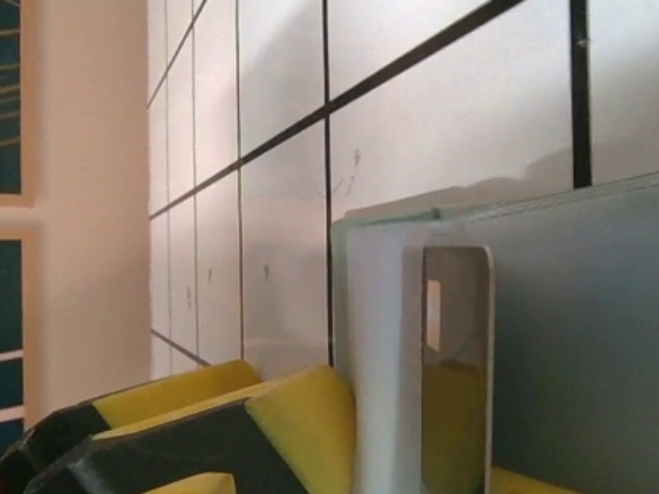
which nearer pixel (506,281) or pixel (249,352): pixel (506,281)
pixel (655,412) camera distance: 8cm
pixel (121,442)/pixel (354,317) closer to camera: pixel (121,442)
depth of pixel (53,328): 59cm
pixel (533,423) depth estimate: 10cm
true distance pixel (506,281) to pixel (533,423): 2cm
